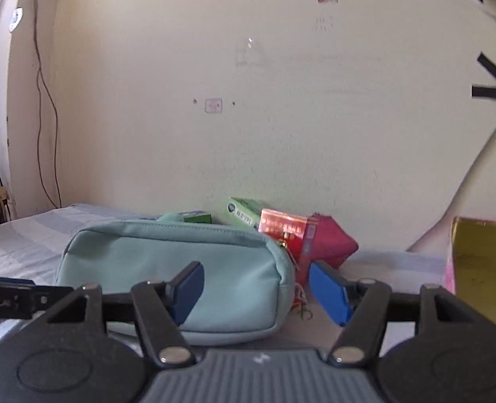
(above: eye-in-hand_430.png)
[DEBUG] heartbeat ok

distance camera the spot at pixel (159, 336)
2.5 inches.

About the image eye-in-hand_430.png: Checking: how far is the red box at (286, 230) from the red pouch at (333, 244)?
Roughly 3.3 inches in a straight line.

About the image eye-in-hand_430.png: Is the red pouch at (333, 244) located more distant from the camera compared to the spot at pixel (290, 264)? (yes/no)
Yes.

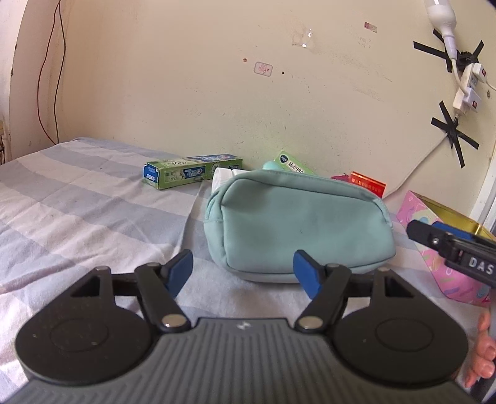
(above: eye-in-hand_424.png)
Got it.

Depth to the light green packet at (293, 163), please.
Around 15.3 inches.

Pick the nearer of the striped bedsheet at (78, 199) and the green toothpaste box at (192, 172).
The striped bedsheet, by the look of it.

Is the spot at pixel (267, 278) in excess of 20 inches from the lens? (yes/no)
No.

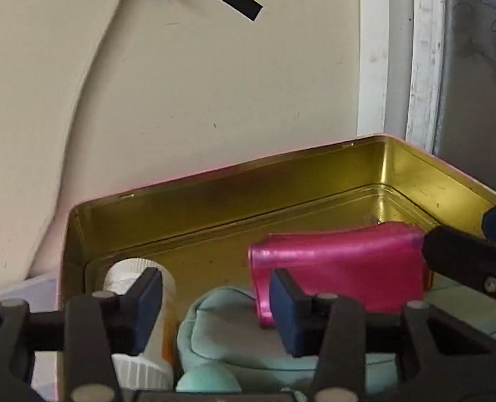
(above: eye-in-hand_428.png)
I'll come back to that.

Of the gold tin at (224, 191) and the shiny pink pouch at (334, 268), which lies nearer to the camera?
The shiny pink pouch is nearer the lens.

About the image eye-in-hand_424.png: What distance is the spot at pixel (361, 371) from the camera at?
It's about 1.5 inches away.

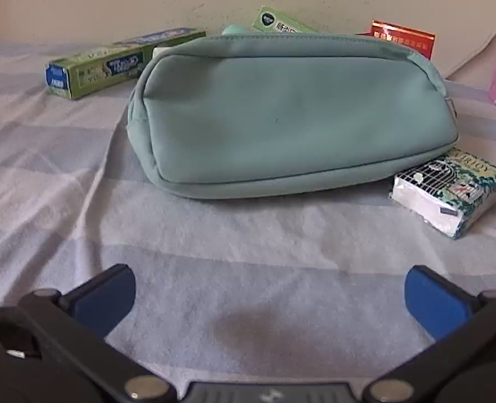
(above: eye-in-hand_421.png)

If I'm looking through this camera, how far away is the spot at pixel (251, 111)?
Approximately 9.6 inches.

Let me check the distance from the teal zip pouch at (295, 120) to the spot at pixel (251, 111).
About 1.1 inches, straight-line.

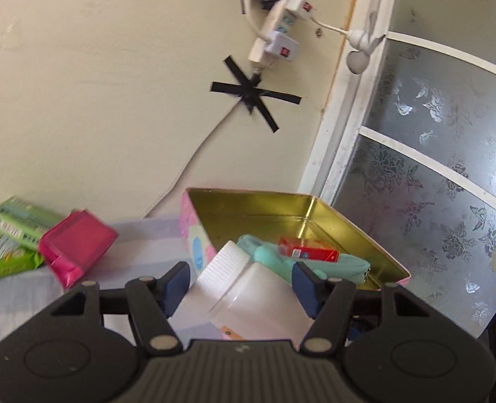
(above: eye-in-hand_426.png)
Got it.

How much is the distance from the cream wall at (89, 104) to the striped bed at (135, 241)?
I get 8.7 inches.

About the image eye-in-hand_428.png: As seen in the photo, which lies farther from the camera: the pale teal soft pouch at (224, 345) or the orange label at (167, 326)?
the orange label

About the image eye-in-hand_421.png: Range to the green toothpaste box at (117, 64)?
It's about 14.7 inches away.

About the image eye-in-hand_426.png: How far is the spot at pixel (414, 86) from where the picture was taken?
Approximately 19.1 inches.

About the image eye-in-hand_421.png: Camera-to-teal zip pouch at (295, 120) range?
Roughly 9.8 inches.

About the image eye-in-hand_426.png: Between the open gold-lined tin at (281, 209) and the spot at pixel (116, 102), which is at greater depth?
The open gold-lined tin at (281, 209) is farther.

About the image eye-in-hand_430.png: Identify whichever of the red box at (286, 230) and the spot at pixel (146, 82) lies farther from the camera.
The farther one is the spot at pixel (146, 82).

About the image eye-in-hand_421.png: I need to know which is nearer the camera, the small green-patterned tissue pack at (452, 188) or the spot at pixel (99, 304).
I'd say the spot at pixel (99, 304).

